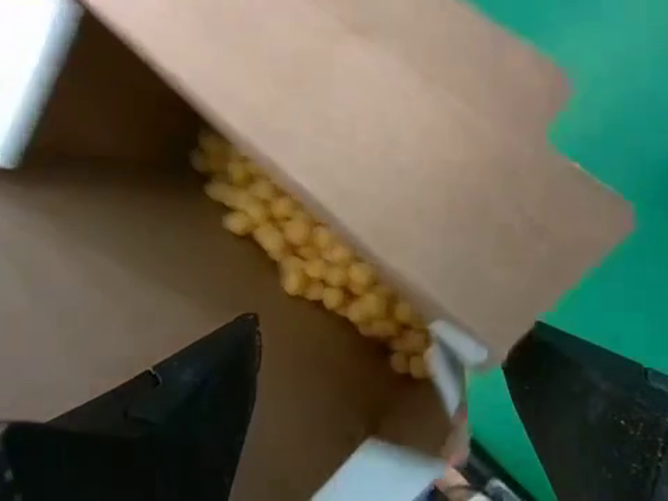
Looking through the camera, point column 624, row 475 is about 6.5 cm away.
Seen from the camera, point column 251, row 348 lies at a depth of 9.5 cm.
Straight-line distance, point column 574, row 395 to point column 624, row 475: 1.4 cm.
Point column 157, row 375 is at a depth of 7.3 cm.
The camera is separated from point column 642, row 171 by 27.9 cm.
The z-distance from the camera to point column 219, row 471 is 8.0 cm.
